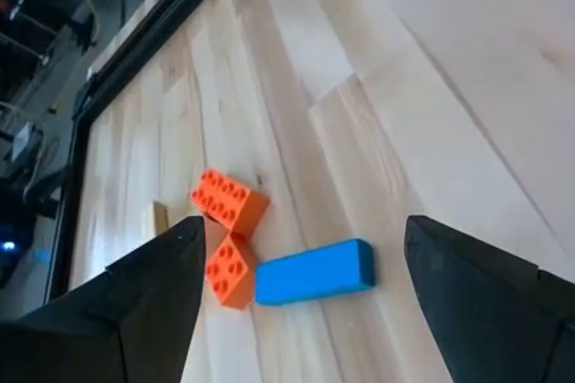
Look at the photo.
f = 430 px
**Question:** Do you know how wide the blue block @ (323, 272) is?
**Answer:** The blue block @ (323, 272): about 2.6cm.

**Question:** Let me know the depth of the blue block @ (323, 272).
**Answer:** Around 23.4cm.

